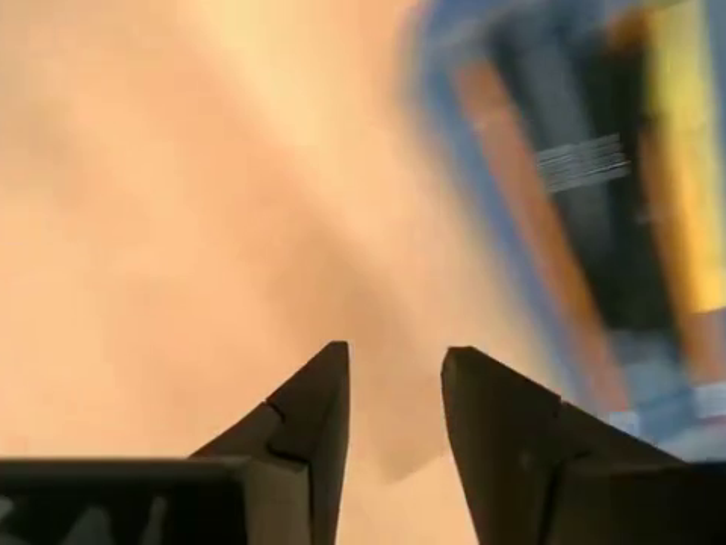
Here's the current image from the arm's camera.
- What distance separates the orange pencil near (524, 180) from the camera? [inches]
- 8.4 inches.
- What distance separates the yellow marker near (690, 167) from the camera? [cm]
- Its depth is about 20.6 centimeters.
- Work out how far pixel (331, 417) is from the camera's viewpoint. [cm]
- Roughly 7.3 centimeters.
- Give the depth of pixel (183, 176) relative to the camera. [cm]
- 21.8 centimeters or so.
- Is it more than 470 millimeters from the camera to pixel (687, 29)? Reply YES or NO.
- NO.
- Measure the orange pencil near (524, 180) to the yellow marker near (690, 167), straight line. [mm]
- Best guess: 67 millimeters.
